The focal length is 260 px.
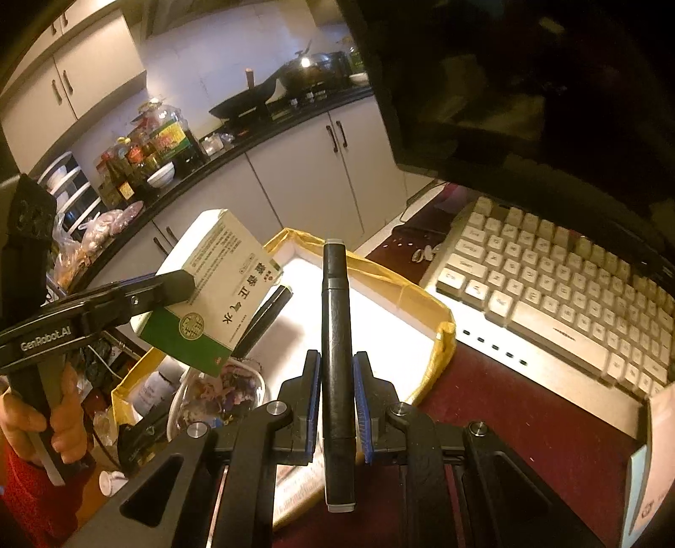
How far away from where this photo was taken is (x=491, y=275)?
195 millimetres

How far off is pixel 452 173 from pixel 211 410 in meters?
0.323

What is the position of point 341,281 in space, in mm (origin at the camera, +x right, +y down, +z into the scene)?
(4, -4, 137)

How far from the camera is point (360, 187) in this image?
1.143 meters

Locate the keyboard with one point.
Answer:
(570, 295)

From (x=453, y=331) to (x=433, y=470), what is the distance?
12.9cm

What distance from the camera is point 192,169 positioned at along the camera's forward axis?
701mm

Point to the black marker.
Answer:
(336,337)

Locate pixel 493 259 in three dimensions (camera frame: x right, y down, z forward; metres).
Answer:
(0.144, -0.027, 0.201)

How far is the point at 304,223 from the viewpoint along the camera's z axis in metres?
1.023

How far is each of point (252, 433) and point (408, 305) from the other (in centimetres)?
17.0

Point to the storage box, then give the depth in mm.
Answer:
(443, 333), 166 mm

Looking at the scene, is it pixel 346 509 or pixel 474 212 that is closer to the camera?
pixel 346 509

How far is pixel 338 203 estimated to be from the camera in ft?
3.608

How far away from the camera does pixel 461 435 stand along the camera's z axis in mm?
68

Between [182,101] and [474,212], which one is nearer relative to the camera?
[474,212]

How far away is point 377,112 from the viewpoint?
3.272 ft

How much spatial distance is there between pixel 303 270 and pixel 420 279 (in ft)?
0.432

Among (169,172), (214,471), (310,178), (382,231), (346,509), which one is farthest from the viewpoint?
(382,231)

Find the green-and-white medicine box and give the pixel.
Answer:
(211,291)

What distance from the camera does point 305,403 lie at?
85 millimetres
